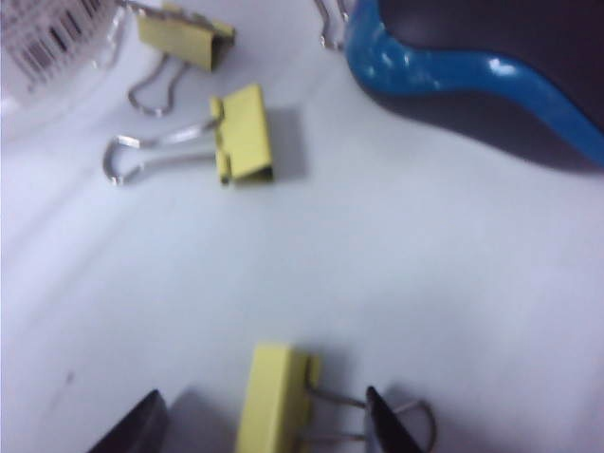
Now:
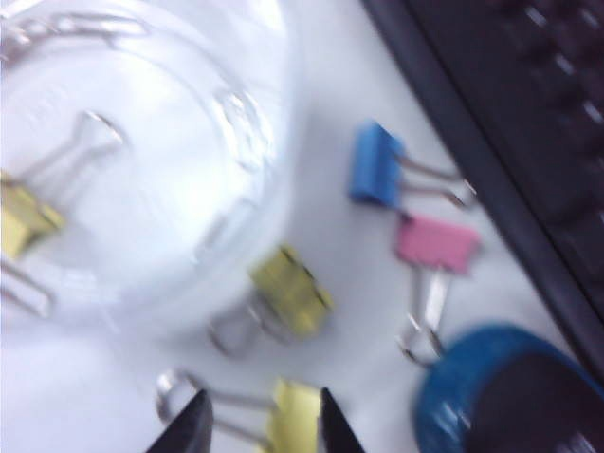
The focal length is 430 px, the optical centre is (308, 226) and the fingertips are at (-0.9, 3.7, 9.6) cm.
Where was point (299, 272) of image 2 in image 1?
[180, 22]
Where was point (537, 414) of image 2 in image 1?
out of view
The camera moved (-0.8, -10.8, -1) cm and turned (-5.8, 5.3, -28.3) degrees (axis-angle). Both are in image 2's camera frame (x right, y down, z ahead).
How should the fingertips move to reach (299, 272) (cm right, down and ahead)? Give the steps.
Same point in image 1: (180, 22)
Lens distortion: small
Corrected for the turn = (180, 22) rotated by (5.8, -5.3, 28.3) degrees = (262, -88)
Parallax in y = -88 − 272 = -360 px
Pixels from centre = -88 − 226 = -314 px
Depth = (focal length × move down − pixels from centre × move ahead) / parallax = (430 × (-10.8) − (-314) × (-1)) / (-360) = (-4644 − 314) / (-360) = -4958 / (-360) = 13.8 cm
Right of the camera = (x − centre x) × depth / focal length = (299 − 308) × 13.8 / 430 = -0.3 cm
Down from the camera = (y − centre y) × depth / focal length = (272 − 226) × 13.8 / 430 = 1.5 cm
Offset = (right, down, depth) − fingertips = (-0.3, 1.5, 13.8) − (-0.9, 3.7, 9.6) = (0.6, -2.2, 4.2) cm
Is that point where the fingertips would close? no
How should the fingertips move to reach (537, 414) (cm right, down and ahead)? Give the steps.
Same point in image 1: out of view, so can't triangulate
Depth ≈ 11.8 cm
Right of the camera = (x − centre x) × depth / focal length = (537 − 308) × 11.8 / 430 = 6.3 cm
Down from the camera = (y − centre y) × depth / focal length = (414 − 226) × 11.8 / 430 = 5.2 cm
Offset = (right, down, depth) − fingertips = (6.3, 5.2, 11.8) − (-0.9, 3.7, 9.6) = (7.2, 1.5, 2.2) cm
Is that point where the fingertips would close? no
